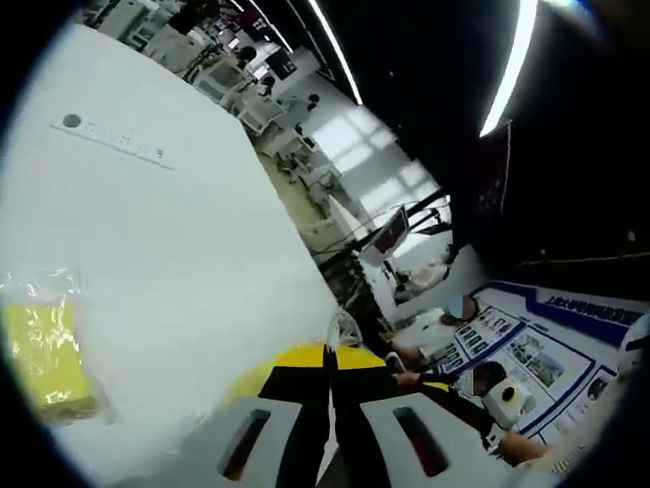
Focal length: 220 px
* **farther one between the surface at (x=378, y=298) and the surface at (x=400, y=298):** The surface at (x=400, y=298).
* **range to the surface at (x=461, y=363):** 1.864m.
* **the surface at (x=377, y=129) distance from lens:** 4.566m.
